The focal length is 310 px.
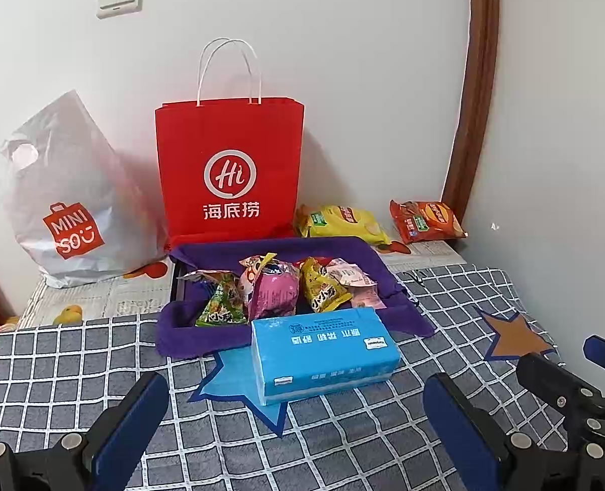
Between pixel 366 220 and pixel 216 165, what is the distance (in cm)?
33.3

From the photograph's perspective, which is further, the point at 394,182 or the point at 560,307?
the point at 394,182

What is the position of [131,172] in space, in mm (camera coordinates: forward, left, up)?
(535, 335, 155)

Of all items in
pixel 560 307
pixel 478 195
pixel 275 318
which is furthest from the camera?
pixel 478 195

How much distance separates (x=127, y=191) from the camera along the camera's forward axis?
1.435 feet

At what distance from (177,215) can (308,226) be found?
24.3cm

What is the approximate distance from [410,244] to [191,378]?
531mm

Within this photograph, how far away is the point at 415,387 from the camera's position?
1.111 feet

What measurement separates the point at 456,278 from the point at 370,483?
0.44 meters

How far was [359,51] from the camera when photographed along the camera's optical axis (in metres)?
0.56

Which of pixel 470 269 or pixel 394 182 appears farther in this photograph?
pixel 394 182

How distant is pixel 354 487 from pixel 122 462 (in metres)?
0.26

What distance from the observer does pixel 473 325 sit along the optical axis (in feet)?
1.45

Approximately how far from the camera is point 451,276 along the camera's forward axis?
55.8 centimetres

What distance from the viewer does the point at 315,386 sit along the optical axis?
0.30 m

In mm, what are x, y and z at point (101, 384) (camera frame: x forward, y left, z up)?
(287, 244, -160)

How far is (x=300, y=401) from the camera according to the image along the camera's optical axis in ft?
1.04

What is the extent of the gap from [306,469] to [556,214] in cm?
65.7

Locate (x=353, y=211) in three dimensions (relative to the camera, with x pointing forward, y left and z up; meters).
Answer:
(0.661, -0.110, 0.074)

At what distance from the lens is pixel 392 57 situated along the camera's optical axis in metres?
0.58

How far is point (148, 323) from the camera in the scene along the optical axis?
14.89 inches

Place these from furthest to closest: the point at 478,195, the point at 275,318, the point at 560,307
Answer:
the point at 478,195 → the point at 560,307 → the point at 275,318
